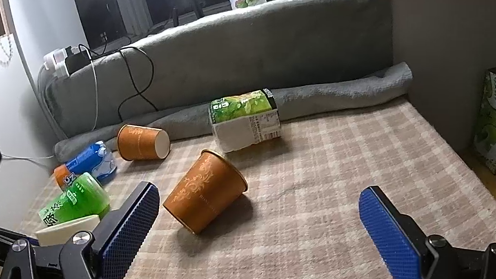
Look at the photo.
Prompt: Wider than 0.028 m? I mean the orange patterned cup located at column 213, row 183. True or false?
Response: true

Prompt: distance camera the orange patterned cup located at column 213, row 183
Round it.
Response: about 10 in

